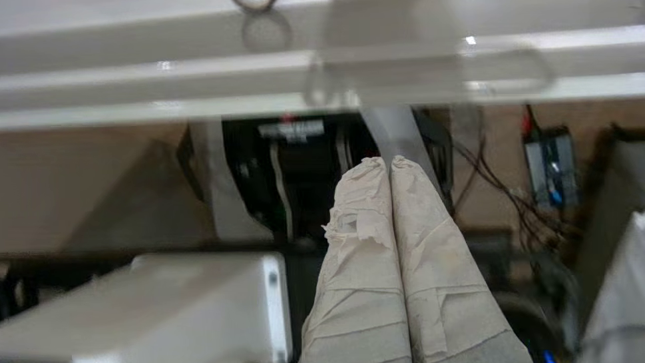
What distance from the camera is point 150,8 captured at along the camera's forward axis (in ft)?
1.941

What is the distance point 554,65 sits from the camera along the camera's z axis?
33.8 centimetres

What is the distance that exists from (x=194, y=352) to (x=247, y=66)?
0.891 feet

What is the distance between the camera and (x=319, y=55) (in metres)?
0.426

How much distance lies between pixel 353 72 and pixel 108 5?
399 millimetres

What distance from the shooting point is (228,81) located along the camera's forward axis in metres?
0.437

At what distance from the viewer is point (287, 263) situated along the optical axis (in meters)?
0.495

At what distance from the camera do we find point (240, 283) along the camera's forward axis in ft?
1.444

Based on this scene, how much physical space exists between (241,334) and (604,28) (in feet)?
1.404

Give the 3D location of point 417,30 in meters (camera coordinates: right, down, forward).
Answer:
(0.093, -0.146, 0.419)

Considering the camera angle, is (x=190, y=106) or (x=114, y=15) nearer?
(x=190, y=106)

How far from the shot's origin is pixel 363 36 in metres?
0.434

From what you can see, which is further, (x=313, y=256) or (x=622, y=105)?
(x=622, y=105)

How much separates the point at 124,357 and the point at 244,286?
0.533 ft

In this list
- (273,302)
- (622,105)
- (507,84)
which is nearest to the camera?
(507,84)

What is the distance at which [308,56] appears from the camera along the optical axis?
0.428 meters

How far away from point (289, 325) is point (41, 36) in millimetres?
545

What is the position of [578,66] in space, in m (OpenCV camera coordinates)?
(0.202, -0.090, 0.328)

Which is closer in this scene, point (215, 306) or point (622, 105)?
point (215, 306)

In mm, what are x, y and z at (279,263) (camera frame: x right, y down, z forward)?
(-47, 93, 494)

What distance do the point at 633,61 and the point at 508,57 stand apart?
3.62 inches

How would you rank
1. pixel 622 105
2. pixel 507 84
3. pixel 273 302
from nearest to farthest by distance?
1. pixel 507 84
2. pixel 273 302
3. pixel 622 105

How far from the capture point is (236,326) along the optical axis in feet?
1.397
